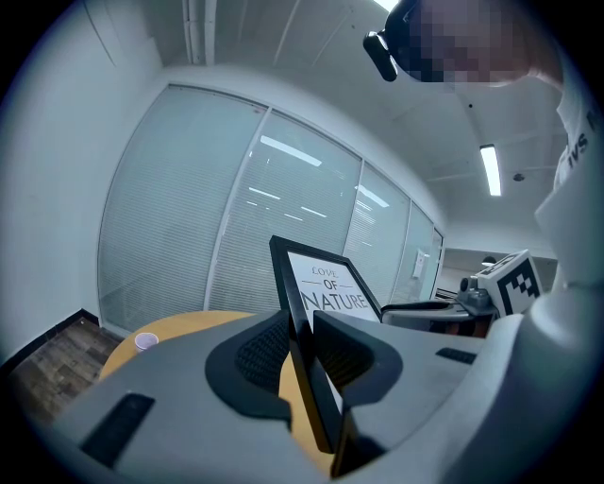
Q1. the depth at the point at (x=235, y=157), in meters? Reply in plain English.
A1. 0.98 meters, roughly.

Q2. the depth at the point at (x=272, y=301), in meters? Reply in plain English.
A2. 1.18 meters, roughly.

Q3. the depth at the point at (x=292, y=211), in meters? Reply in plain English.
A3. 1.20 meters, roughly.

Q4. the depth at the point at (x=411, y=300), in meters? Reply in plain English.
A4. 2.18 meters, roughly.

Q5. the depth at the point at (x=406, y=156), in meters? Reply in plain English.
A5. 1.88 meters, roughly.

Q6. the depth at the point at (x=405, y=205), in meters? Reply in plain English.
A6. 1.87 meters, roughly.

